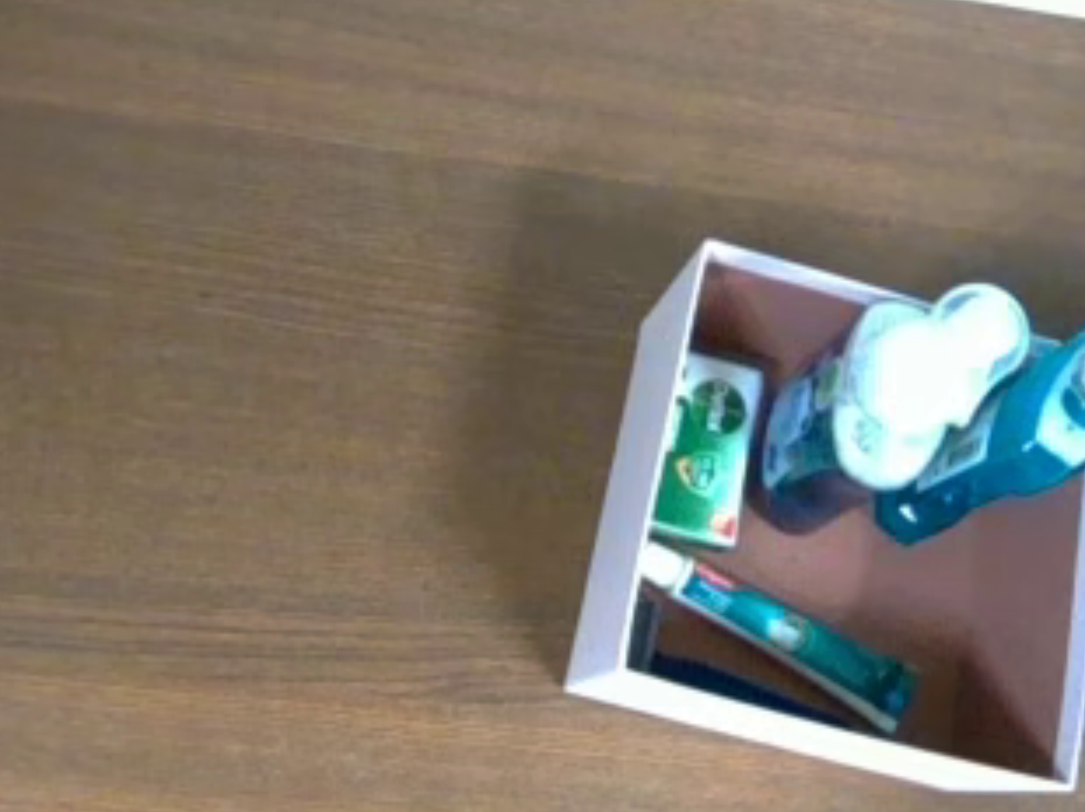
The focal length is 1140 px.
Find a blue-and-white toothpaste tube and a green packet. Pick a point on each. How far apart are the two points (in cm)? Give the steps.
Blue-and-white toothpaste tube: at (862, 677), depth ≈ 53.2 cm
Green packet: at (715, 397), depth ≈ 53.6 cm
Gap in the image plane ≈ 14.8 cm
Depth gap = 53.6 − 53.2 = 0.4 cm
Total distance = √(gap in the image plane² + depth gap²) = √(14.8² + 0.4²) = 14.8 cm
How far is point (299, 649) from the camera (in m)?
0.515
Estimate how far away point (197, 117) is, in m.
0.570
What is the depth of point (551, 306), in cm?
56.9
